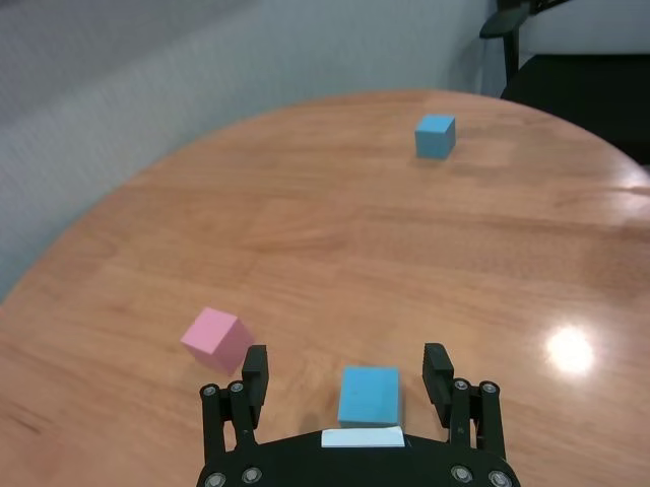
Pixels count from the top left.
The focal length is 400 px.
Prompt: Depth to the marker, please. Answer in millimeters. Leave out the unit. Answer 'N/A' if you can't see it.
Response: N/A

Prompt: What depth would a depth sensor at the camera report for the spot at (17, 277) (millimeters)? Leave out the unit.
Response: 464

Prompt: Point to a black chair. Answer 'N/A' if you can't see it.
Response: (579, 82)

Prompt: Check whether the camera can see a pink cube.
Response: Yep.

